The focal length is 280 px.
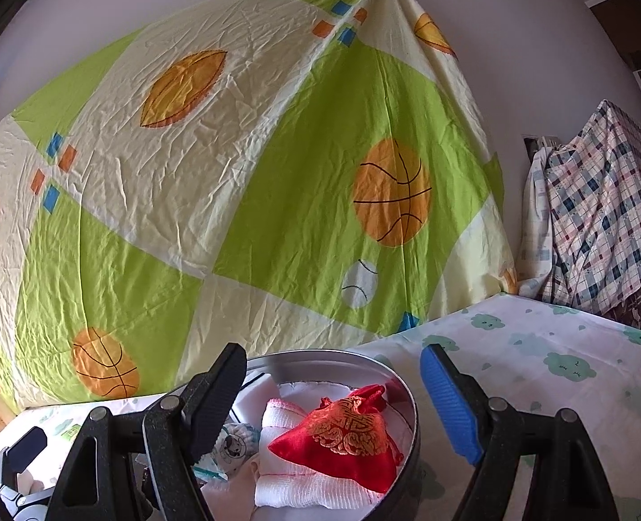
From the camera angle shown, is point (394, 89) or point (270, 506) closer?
point (270, 506)

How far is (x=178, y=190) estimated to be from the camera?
13.03 inches

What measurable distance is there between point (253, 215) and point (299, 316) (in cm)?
16.2

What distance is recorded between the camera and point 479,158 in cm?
38.6

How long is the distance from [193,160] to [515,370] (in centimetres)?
47.7

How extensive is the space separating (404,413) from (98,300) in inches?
17.08

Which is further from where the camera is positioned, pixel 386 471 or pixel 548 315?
pixel 548 315

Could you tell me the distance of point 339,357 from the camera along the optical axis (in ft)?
0.90

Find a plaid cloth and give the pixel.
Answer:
(606, 217)

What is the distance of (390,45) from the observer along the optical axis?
370 millimetres

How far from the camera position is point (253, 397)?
0.798ft

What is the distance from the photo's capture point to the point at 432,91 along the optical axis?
374mm

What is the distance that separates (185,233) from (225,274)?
0.08 meters

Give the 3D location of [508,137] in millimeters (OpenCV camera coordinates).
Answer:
(398, -272, 442)

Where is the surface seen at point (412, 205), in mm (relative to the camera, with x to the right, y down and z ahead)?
(141, -86, 401)

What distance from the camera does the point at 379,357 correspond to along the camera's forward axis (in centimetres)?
36.0

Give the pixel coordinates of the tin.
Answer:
(412, 417)

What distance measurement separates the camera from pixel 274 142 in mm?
348

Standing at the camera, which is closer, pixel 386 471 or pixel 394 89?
pixel 386 471

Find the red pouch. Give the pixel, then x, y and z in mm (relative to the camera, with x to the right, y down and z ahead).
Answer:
(343,440), at (13, 111, 144)
